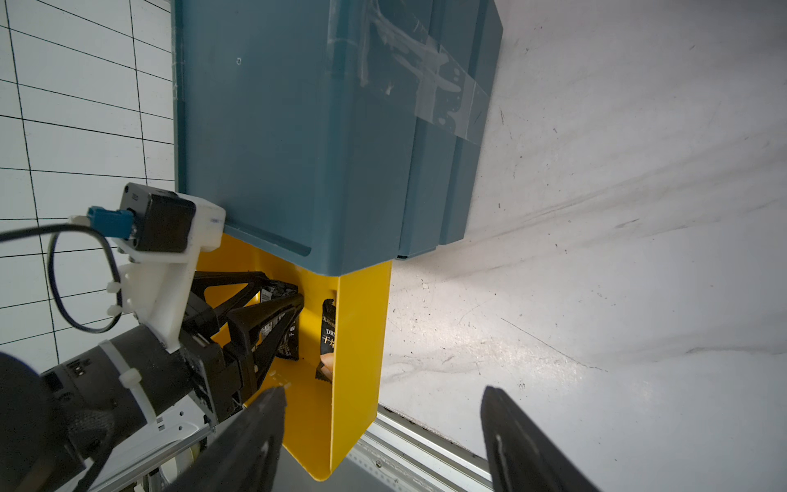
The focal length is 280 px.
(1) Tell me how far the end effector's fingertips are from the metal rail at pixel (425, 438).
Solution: 34.7 cm
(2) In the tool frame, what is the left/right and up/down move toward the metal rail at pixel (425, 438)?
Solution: 5.5 cm to the right / 30.0 cm down
